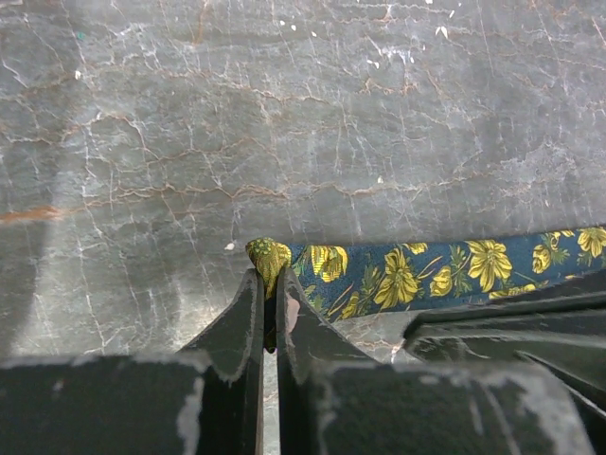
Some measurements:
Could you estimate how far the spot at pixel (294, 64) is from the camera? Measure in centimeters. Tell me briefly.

The spot at pixel (294, 64) has a depth from the camera of 23.5 centimeters.

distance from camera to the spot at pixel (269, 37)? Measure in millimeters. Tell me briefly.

The camera sees the spot at pixel (269, 37) at a depth of 228 millimeters.

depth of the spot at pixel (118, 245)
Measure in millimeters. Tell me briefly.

The depth of the spot at pixel (118, 245) is 182 millimeters.

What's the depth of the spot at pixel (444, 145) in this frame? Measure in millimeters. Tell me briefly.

Seen from the camera, the spot at pixel (444, 145) lies at a depth of 289 millimeters.

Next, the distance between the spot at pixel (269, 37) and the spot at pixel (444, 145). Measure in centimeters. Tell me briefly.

Between the spot at pixel (269, 37) and the spot at pixel (444, 145), the distance is 14.0 centimeters.

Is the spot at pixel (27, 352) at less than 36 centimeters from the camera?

Yes

